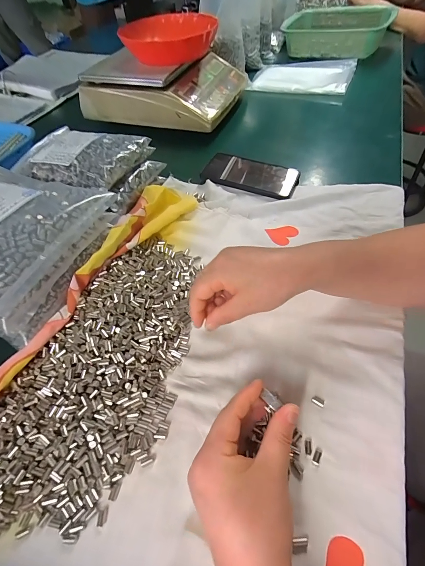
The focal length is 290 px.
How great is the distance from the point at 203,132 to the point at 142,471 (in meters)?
0.597

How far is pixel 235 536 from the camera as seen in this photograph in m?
0.181

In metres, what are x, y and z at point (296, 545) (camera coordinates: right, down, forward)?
(0.063, 0.196, 0.223)

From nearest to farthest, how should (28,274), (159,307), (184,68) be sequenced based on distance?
(28,274) < (159,307) < (184,68)

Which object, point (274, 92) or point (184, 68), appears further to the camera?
point (274, 92)

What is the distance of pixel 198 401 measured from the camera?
0.963 ft

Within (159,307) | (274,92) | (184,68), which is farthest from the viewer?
(274,92)

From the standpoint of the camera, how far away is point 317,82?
2.356ft

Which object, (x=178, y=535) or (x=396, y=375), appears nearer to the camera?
(x=178, y=535)

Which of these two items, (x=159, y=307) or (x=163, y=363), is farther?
(x=159, y=307)

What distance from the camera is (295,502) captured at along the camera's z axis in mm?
240

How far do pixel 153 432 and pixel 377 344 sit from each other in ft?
0.803

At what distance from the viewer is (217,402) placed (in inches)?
11.39

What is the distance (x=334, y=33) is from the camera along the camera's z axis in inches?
30.91

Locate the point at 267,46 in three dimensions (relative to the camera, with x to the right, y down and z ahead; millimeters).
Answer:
(172, -741, 885)

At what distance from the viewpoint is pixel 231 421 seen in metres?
0.219

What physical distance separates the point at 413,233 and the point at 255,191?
25.0 cm

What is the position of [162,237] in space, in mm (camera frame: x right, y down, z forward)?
(-76, -70, 444)

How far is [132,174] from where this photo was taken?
451 millimetres

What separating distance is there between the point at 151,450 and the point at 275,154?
0.533 metres

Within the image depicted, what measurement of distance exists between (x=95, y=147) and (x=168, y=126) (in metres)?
0.256

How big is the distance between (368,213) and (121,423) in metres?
0.424

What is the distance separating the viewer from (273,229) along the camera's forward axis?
429mm
